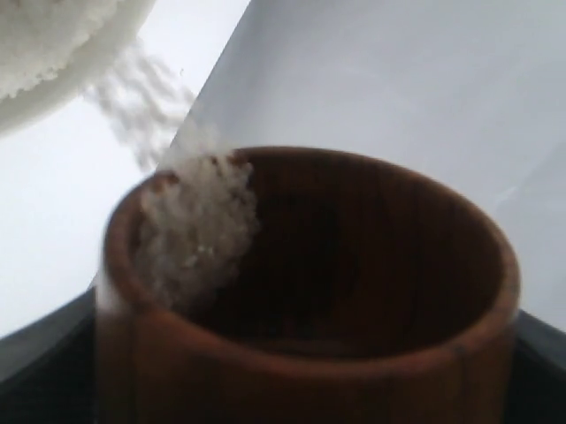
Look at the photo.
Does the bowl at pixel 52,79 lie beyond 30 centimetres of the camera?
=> No
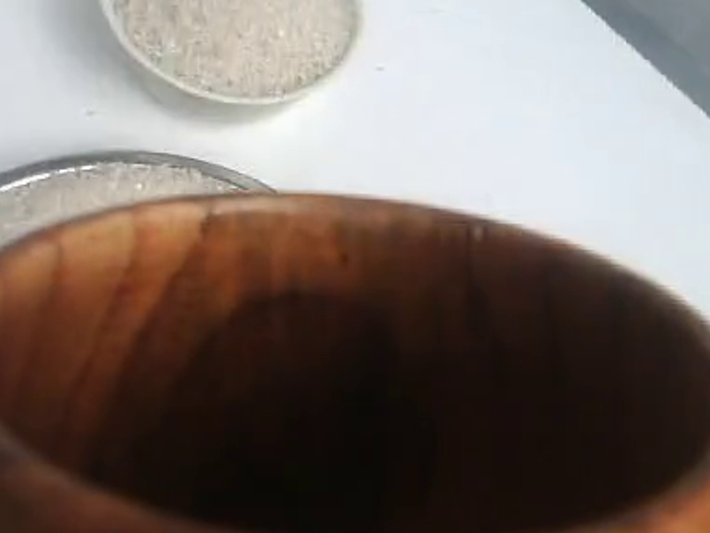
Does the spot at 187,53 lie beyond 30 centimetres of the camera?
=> Yes
